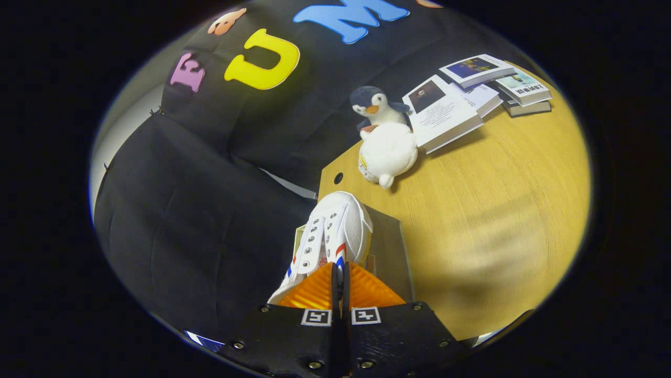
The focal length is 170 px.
Of the grey flat-panelled storage box at pixel x=388, y=252 and the surface at x=238, y=127, the lower depth value goes to the grey flat-panelled storage box at pixel x=388, y=252.
Between the surface at x=450, y=144 and the navy-and-white penguin plush toy at pixel x=381, y=116, the one that lies farther from the camera is the navy-and-white penguin plush toy at pixel x=381, y=116.
Relative to the camera, the surface at x=452, y=245 sits at a depth of 10 in.
Measured from the camera, the surface at x=359, y=146 is 28 in away.
The open white book at pixel x=443, y=113 has a depth from the camera of 12 in.
As the crow flies, the navy-and-white penguin plush toy at pixel x=381, y=116 to the grey flat-panelled storage box at pixel x=388, y=252 is 16 in.
